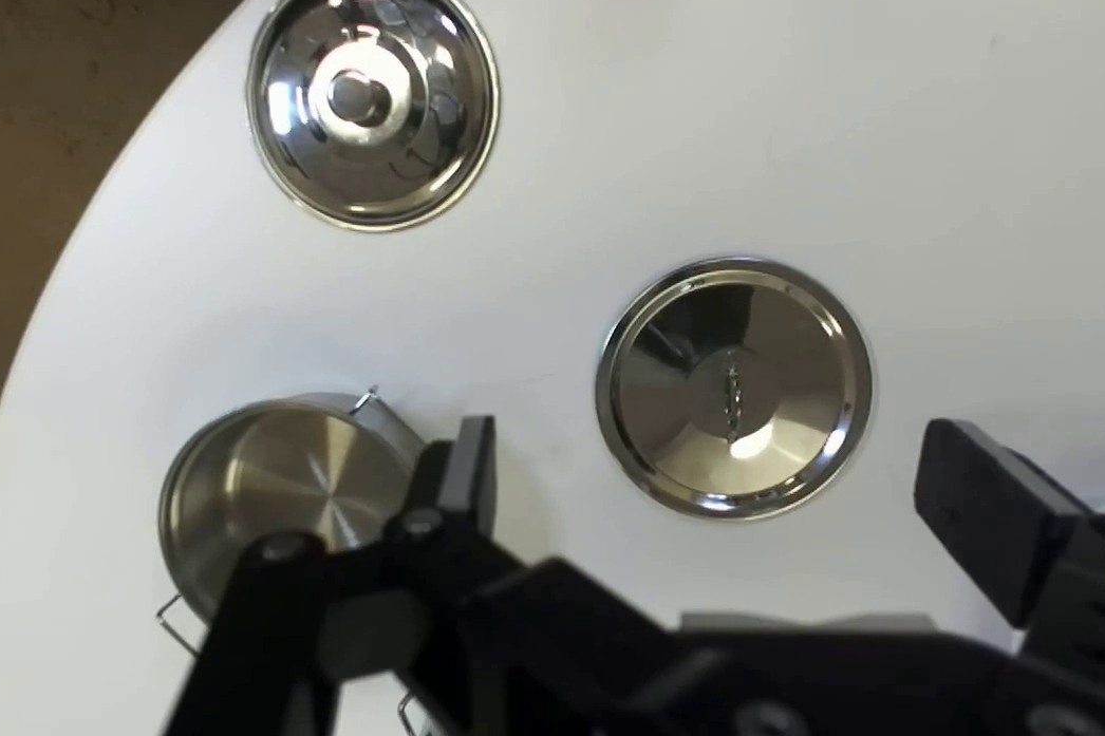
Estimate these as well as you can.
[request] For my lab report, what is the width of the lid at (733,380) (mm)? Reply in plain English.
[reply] The lid at (733,380) has a width of 100 millimeters.
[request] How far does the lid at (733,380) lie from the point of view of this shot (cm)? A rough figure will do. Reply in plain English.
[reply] The lid at (733,380) sits 29 centimeters from the camera.
